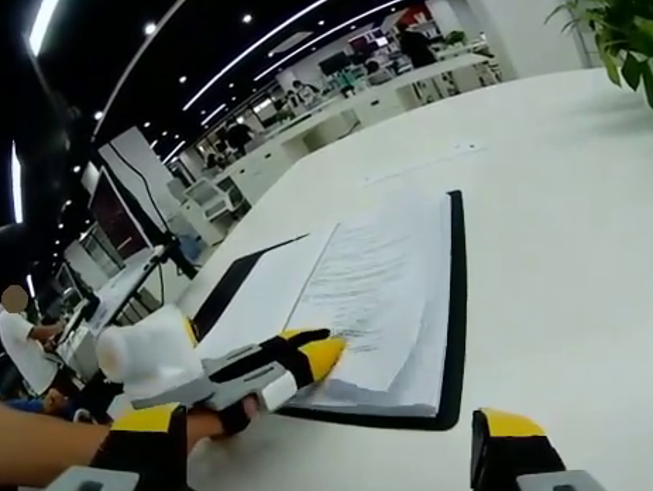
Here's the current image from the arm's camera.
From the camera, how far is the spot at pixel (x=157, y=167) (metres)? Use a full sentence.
The distance from the camera to the spot at pixel (x=157, y=167) comes out to 4.33 m.

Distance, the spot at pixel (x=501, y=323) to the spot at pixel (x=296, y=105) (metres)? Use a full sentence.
The Euclidean distance from the spot at pixel (x=501, y=323) to the spot at pixel (x=296, y=105) measures 6.16 m.

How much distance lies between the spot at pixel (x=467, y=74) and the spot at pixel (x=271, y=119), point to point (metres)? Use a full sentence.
The distance from the spot at pixel (x=467, y=74) to the spot at pixel (x=271, y=119) is 3.74 m.

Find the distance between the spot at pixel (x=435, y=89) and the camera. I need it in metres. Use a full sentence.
The distance from the camera to the spot at pixel (x=435, y=89) is 3.93 m.

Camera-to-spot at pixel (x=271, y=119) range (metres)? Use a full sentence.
The picture puts the spot at pixel (x=271, y=119) at a depth of 5.57 m.

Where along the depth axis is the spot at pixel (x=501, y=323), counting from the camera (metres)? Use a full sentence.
The depth at the spot at pixel (x=501, y=323) is 0.20 m.

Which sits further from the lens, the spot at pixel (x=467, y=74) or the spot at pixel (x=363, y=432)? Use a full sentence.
Between the spot at pixel (x=363, y=432) and the spot at pixel (x=467, y=74), the more distant from the lens is the spot at pixel (x=467, y=74).

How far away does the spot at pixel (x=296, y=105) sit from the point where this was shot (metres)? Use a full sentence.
The spot at pixel (x=296, y=105) is at a depth of 5.57 m.

